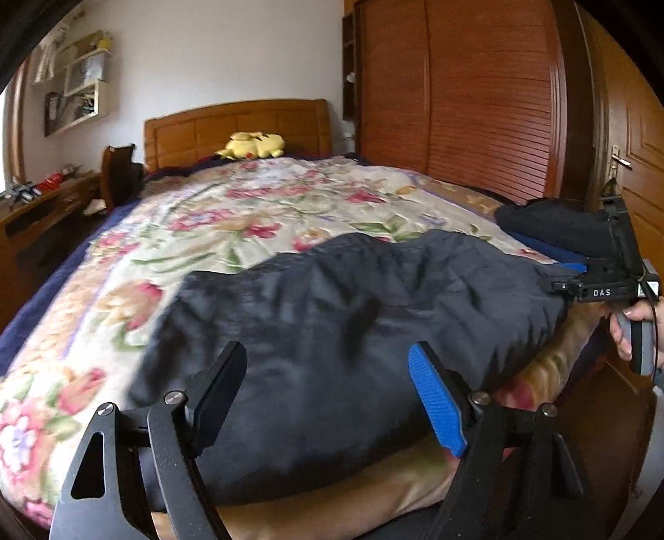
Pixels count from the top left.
Prompt: the spot at 265,299 or the spot at 540,210 nearer to camera
Response: spot at 265,299

Prompt: the spot at 399,297 or the spot at 436,211 nearer to camera
Response: spot at 399,297

Prompt: the spot at 181,92 or the spot at 324,222 nearer to camera
Response: spot at 324,222

Prompt: Length of the straight line joining the spot at 540,210 and the spot at 324,222 (inches)? Digits only.
Response: 22.1

Prompt: Please tell me the depth of the spot at 495,168 as seen from the camera. (in inches) Digits only.
Response: 33.1

